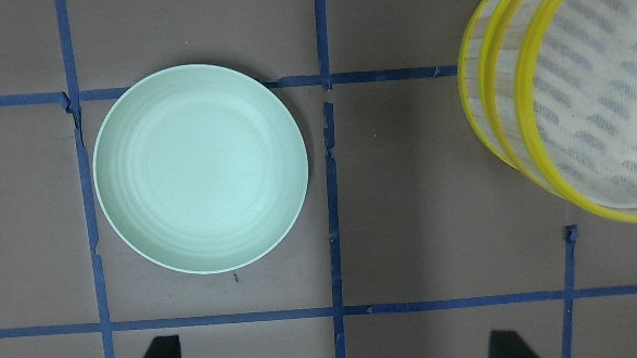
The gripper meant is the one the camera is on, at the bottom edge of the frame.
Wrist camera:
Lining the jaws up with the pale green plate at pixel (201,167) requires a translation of 10.4 cm left and 1.9 cm up.
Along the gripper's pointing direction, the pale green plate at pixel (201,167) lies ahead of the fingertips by 33.2 cm.
